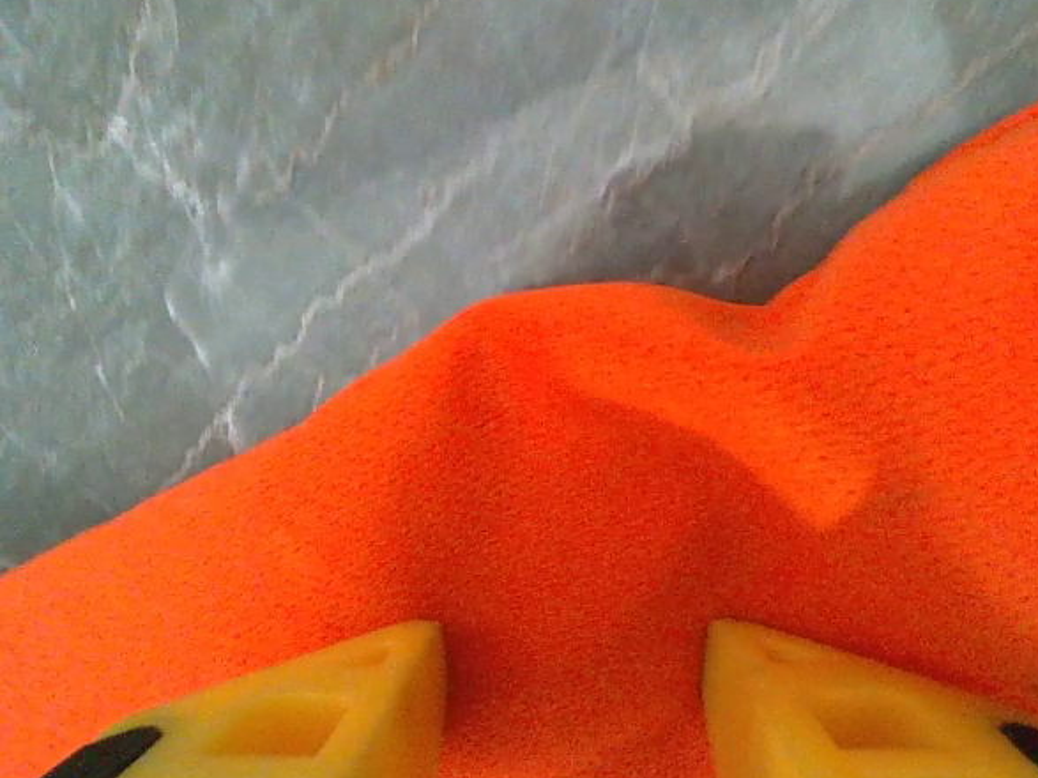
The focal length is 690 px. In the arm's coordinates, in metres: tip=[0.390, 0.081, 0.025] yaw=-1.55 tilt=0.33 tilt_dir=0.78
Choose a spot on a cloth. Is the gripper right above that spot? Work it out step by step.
Cloth: pixel (619, 469)
Spot straight below the gripper: (575, 652)
Offset right in the image ~ 0.006 m
Offset up in the image ~ 0.027 m
Image right, in the arm's axes = (cos(yaw), sin(yaw)) = (cos(-1.55), sin(-1.55)) = (0.021, -1.000)
Image up, in the arm's axes = (-sin(yaw), cos(yaw)) = (1.000, 0.021)
Move = offset right * image right + offset up * image up = 0.006 * (0.021, -1.000) + 0.027 * (1.000, 0.021) = (0.027, -0.005) m
New position = tip + move = (0.390, 0.081) + (0.027, -0.005) = (0.417, 0.076) m
Distance to move = sqrt(0.027**2 + (-0.005)**2) = 0.027 m
Lined up (within 0.02 m)? 0.027 >= 0.02, so no
